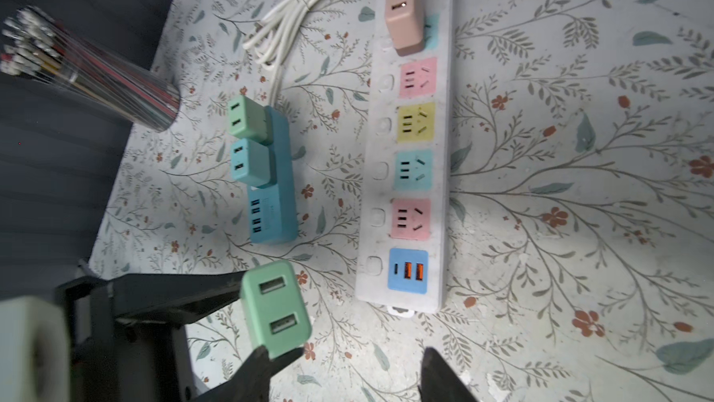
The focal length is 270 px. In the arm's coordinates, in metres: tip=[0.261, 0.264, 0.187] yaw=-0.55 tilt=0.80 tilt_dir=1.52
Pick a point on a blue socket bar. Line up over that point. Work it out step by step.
Blue socket bar: pixel (272, 190)
Spot straight below the gripper: (421, 308)
Gap right in the picture ~ -0.162 m
Gap up in the picture ~ 0.115 m
Picture right, in the arm's axes = (cos(yaw), sin(yaw)) = (cos(-0.55), sin(-0.55)) = (0.853, -0.523)
Picture up, in the arm's axes = (-sin(yaw), cos(yaw)) = (0.523, 0.853)
Move = gap right * picture right + gap up * picture up = -0.162 * (0.853, -0.523) + 0.115 * (0.523, 0.853) = (-0.078, 0.183) m
New position = tip + move = (0.261, 0.264) + (-0.078, 0.183) = (0.183, 0.447) m
Length of the move = sqrt((-0.078)**2 + 0.183**2) = 0.199 m
Lined up before moving (within 0.02 m)? 0.199 >= 0.02, so no
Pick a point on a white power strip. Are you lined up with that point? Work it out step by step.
White power strip: pixel (444, 140)
Spot straight below the gripper: (421, 308)
Gap right in the picture ~ 0.031 m
Gap up in the picture ~ 0.134 m
Picture right, in the arm's axes = (cos(yaw), sin(yaw)) = (cos(-0.55), sin(-0.55)) = (0.853, -0.523)
Picture up, in the arm's axes = (-sin(yaw), cos(yaw)) = (0.523, 0.853)
Move = gap right * picture right + gap up * picture up = 0.031 * (0.853, -0.523) + 0.134 * (0.523, 0.853) = (0.097, 0.098) m
New position = tip + move = (0.261, 0.264) + (0.097, 0.098) = (0.358, 0.362) m
Length of the move = sqrt(0.097**2 + 0.098**2) = 0.138 m
Lined up (within 0.02 m)? 0.138 >= 0.02, so no
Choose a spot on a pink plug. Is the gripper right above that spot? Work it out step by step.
Pink plug: pixel (404, 14)
Spot straight below the gripper: (421, 308)
Gap right in the picture ~ 0.011 m (measured in the arm's xy plane; from this camera angle, the point appears left of the landing spot)
Gap up in the picture ~ 0.220 m
Picture right, in the arm's axes = (cos(yaw), sin(yaw)) = (cos(-0.55), sin(-0.55)) = (0.853, -0.523)
Picture up, in the arm's axes = (-sin(yaw), cos(yaw)) = (0.523, 0.853)
Move = gap right * picture right + gap up * picture up = 0.011 * (0.853, -0.523) + 0.220 * (0.523, 0.853) = (0.124, 0.182) m
New position = tip + move = (0.261, 0.264) + (0.124, 0.182) = (0.385, 0.446) m
Length of the move = sqrt(0.124**2 + 0.182**2) = 0.220 m
Lined up (within 0.02 m)? 0.220 >= 0.02, so no
